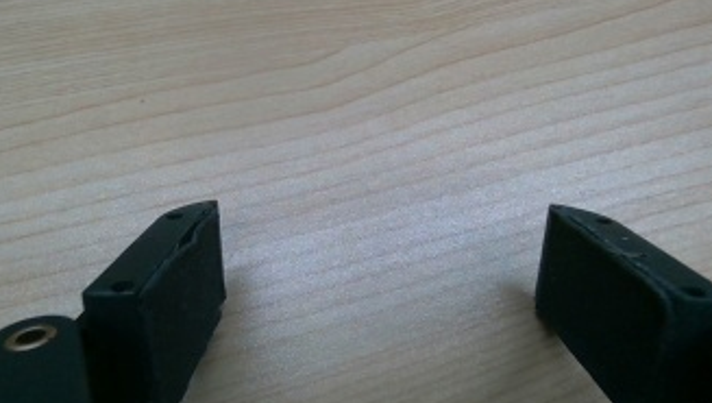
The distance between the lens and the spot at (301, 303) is 0.105 m.
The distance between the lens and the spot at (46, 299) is 0.102 m.
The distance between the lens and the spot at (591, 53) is 0.150 m.
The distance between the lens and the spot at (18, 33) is 0.142 m.
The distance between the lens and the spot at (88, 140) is 0.123 m.
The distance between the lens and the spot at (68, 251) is 0.108 m.
